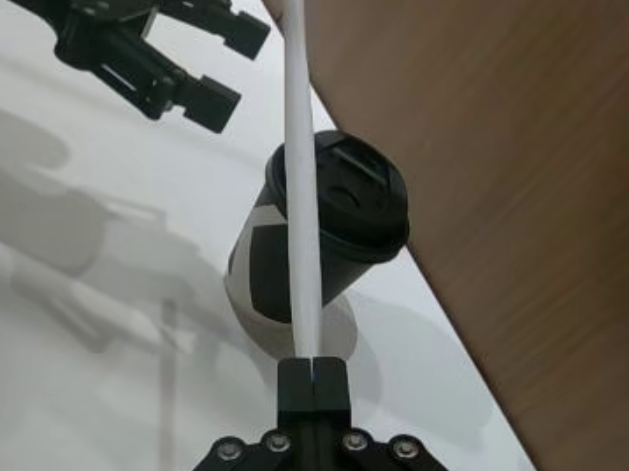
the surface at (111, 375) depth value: 35 cm.
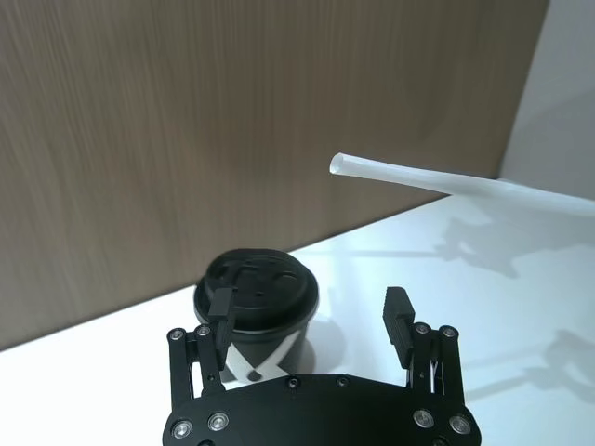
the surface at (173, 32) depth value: 31 cm.
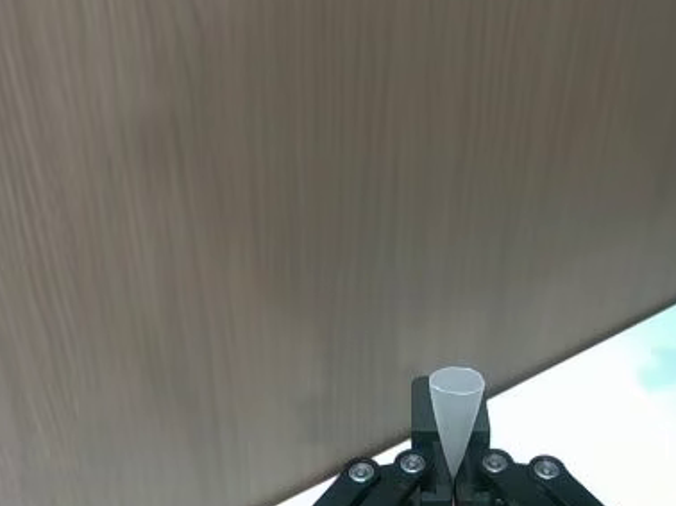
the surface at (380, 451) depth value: 50 cm.
